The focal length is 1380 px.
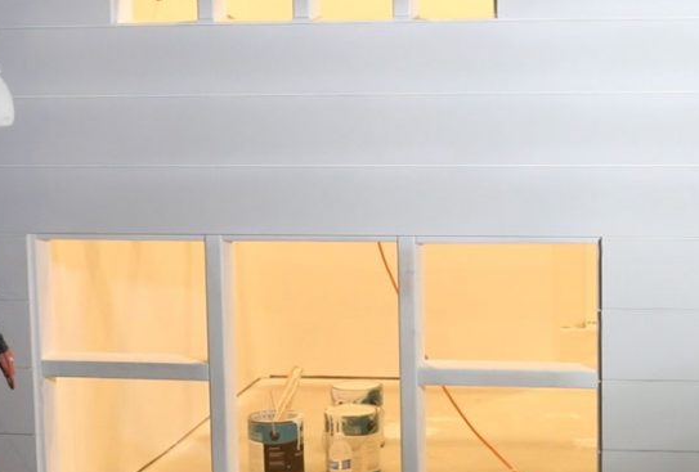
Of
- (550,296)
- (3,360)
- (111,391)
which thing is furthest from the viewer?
(550,296)

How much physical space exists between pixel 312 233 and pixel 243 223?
13 centimetres

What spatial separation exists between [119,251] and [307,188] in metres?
0.73

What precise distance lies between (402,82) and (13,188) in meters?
0.77

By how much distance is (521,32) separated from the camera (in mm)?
2450

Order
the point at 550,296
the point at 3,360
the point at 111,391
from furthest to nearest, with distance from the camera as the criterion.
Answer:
the point at 550,296, the point at 111,391, the point at 3,360

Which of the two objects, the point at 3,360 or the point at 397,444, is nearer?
the point at 3,360

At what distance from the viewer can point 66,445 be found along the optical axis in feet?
8.97

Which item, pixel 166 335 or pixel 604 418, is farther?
pixel 166 335

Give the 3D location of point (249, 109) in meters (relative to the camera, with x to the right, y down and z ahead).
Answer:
(-0.18, -0.23, 2.53)

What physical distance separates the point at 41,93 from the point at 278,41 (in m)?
0.46

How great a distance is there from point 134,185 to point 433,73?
1.94 ft

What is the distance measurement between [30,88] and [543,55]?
955mm

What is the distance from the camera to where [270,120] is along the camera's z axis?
2522mm

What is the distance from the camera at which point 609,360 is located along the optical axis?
2463 millimetres

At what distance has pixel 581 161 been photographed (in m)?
2.45

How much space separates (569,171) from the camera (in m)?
2.45

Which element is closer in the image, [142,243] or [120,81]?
[120,81]

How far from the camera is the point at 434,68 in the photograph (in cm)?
247

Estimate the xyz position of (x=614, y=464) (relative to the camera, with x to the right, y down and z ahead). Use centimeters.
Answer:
(48, 41, 248)

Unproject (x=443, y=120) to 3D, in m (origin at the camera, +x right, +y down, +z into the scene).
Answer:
(0.17, -0.21, 2.47)

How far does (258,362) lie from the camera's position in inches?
163

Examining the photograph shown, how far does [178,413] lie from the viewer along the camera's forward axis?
346 cm
